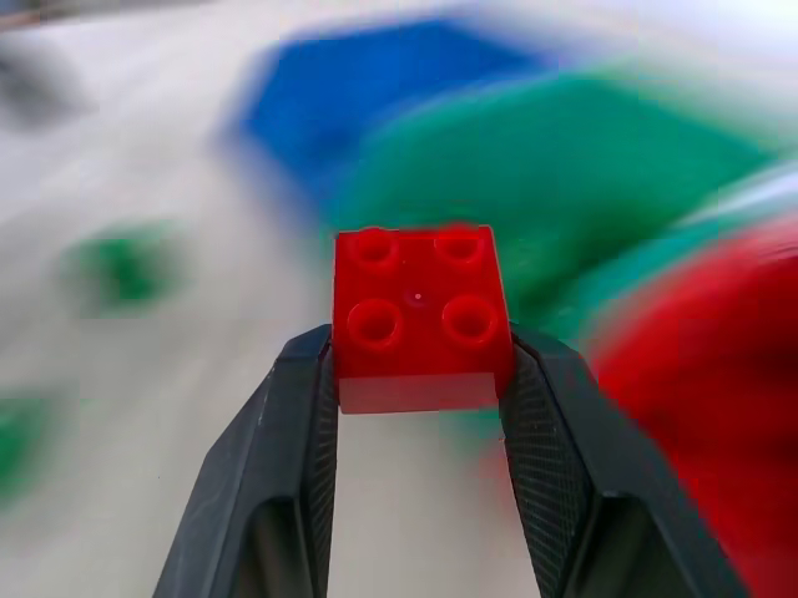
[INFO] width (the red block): 0.03 m
